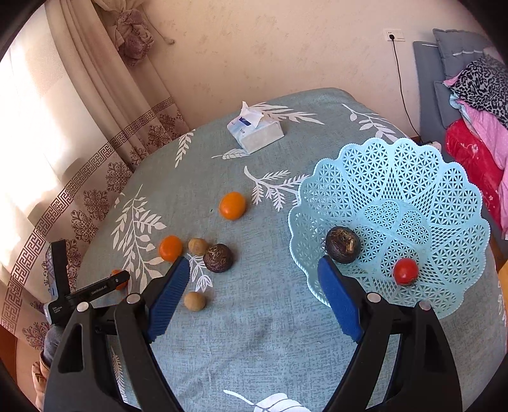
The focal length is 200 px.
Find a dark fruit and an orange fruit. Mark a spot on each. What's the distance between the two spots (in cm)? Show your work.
Dark fruit: at (343, 245), depth ≈ 17.0 cm
Orange fruit: at (233, 203), depth ≈ 28.0 cm
Difference across the image ≈ 12.0 cm
Depth difference = 28.0 - 17.0 = 11.0 cm
Straight-line distance = sqrt(difference across the image^2 + depth difference^2) = sqrt(12.0^2 + 11.0^2) = 16.3 cm
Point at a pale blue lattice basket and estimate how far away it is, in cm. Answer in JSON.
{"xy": [408, 203], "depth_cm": 18.4}
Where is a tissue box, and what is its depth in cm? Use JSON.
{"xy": [253, 129], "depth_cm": 37.6}
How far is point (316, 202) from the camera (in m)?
0.213
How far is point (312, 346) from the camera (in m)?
0.138
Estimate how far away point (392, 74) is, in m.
0.810
